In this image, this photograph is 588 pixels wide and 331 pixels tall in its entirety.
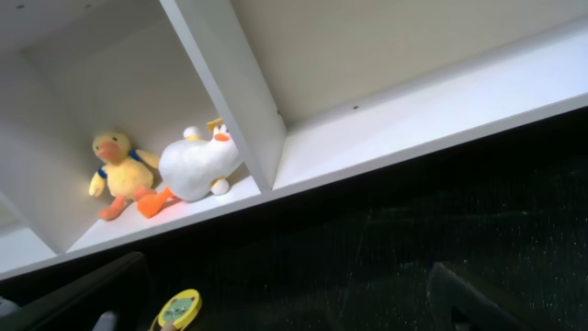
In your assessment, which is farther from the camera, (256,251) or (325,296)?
(256,251)

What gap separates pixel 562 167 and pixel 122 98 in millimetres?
574

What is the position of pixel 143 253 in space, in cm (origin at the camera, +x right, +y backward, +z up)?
(-25.8, -52.0, -14.7)

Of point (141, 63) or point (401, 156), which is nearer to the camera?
point (401, 156)

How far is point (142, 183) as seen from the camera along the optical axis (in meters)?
0.465

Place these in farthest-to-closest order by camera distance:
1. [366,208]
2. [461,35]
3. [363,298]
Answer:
[461,35] → [366,208] → [363,298]

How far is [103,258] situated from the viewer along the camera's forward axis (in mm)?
537

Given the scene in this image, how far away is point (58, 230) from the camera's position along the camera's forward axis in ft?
1.358

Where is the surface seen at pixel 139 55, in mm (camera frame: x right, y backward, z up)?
(-219, -427, 161)

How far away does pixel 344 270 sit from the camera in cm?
31.6

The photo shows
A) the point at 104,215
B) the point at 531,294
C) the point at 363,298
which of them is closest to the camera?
the point at 531,294

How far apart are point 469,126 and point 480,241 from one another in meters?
0.109

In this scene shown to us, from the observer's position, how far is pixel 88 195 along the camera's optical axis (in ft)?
1.527

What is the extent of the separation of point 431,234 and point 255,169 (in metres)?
0.196

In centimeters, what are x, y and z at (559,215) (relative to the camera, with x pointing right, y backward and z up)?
(24.3, -27.1, -4.3)

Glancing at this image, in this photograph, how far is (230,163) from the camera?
14.00 inches

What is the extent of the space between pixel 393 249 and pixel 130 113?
0.427m

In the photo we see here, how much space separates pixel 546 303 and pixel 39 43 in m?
0.646

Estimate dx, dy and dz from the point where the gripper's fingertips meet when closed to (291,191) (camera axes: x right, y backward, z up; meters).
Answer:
(-0.001, -0.227, 0.005)

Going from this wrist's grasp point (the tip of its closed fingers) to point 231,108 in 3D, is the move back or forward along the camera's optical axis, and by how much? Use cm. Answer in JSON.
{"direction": "forward", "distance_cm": 20.1}

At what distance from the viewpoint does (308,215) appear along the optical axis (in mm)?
420

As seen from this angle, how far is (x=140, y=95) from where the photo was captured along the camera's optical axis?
455mm

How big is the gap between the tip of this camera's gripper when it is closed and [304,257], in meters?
0.266

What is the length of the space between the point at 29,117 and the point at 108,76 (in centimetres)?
11.7

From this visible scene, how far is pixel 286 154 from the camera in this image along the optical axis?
398 mm

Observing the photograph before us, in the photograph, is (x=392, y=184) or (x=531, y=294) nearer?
(x=531, y=294)

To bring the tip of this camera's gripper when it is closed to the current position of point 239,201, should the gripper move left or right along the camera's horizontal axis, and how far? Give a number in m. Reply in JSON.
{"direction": "left", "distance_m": 0.061}
